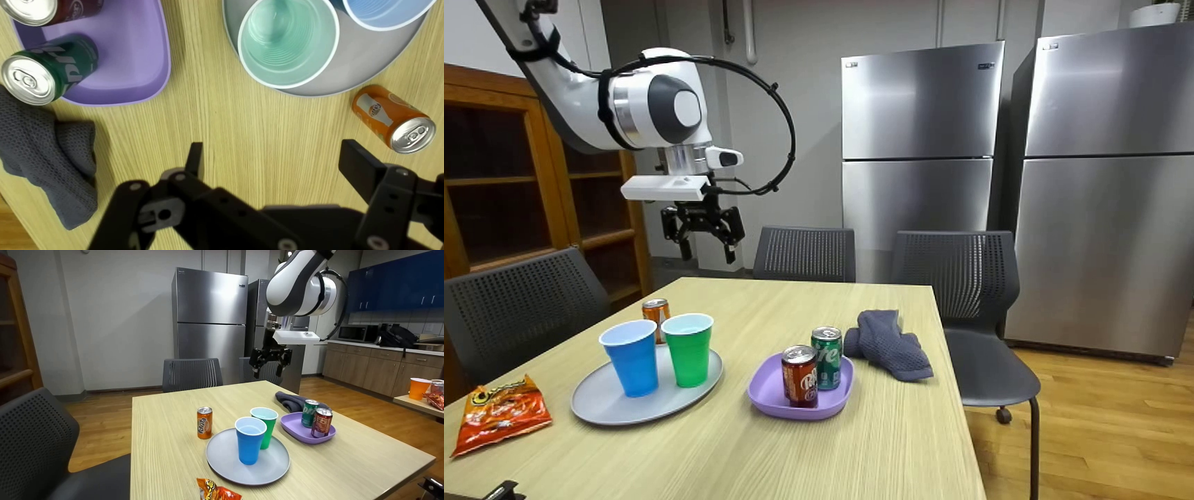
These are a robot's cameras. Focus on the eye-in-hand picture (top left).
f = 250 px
[request] For a 1 in opening, is the orange Fanta can near x=392, y=117 narrow enough? True or false?
[reply] false
[request] Between the green Sprite can near x=65, y=65 and the purple tray near x=139, y=73, what's the distance in inches? Use a full sentence.
[reply] The distance separating the green Sprite can near x=65, y=65 and the purple tray near x=139, y=73 is roughly 4.1 in.
[request] how far away is the green cup near x=289, y=45 from the camera in this shot
Measure in inches. Use a full sentence.
[reply] Along the camera's viewing axis, the green cup near x=289, y=45 is 12.4 in out.
